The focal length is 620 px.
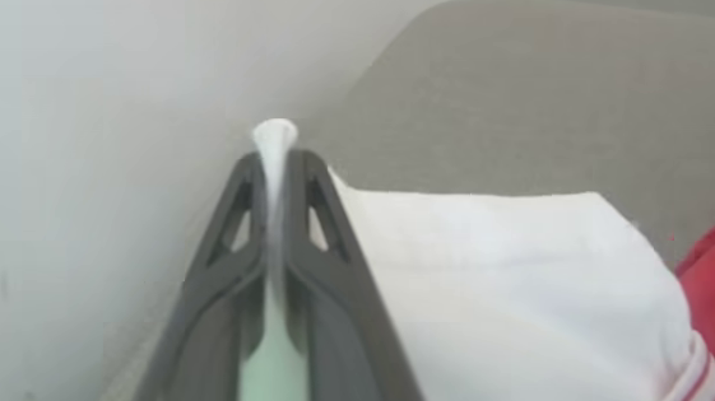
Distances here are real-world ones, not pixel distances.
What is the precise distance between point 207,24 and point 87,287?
232 millimetres

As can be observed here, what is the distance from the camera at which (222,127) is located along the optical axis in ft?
1.811

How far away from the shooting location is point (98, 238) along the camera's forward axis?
449 mm

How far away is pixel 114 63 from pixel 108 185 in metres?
0.092

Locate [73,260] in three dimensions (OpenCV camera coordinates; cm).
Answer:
(-20.5, 4.5, 43.2)

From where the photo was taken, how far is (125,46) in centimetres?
42.5

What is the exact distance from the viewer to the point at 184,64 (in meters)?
0.485

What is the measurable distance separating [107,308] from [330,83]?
36.2cm

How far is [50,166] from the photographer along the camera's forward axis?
1.291 ft

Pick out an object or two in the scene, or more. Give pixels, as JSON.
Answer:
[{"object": "white panel", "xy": [521, 307]}]

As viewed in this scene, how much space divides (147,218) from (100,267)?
57mm

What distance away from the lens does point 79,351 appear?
0.460 meters

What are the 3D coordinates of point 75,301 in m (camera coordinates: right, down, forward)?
(-0.208, 0.076, 0.444)

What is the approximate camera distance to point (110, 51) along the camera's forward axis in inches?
16.27

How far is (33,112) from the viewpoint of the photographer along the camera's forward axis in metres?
0.370
